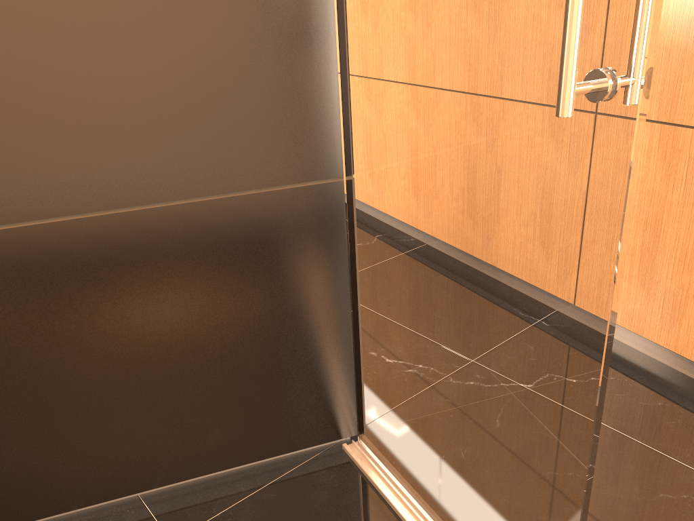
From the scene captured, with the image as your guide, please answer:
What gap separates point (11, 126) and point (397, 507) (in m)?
1.42

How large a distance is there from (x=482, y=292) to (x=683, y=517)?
105 cm

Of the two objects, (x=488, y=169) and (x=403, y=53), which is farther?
(x=403, y=53)

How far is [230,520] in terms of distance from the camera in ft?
5.78

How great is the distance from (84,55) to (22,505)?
1249 millimetres

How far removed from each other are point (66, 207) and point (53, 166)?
0.33ft

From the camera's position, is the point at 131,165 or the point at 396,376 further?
the point at 396,376

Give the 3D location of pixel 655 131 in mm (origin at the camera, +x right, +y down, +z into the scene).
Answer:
(1086, -454, 2114)

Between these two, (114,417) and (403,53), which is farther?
(114,417)

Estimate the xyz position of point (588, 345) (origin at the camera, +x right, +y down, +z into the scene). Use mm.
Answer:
(404, 142, 1005)

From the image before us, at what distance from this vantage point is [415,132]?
130cm

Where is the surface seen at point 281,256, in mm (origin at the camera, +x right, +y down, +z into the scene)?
(-182, -10, 1674)

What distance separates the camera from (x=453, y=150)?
1.20m

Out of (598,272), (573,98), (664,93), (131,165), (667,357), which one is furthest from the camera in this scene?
(667,357)

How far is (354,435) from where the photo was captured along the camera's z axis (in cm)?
208

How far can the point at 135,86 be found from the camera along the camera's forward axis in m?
1.40

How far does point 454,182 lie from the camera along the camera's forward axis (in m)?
1.22

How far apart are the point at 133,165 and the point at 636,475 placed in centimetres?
171

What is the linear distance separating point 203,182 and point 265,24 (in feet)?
1.36

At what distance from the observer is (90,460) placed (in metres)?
1.72

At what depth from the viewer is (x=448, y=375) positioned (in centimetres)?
141

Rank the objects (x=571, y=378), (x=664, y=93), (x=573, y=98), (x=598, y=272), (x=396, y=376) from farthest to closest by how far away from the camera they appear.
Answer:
(x=664, y=93) > (x=396, y=376) > (x=571, y=378) > (x=598, y=272) > (x=573, y=98)

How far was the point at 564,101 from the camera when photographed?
0.84 m
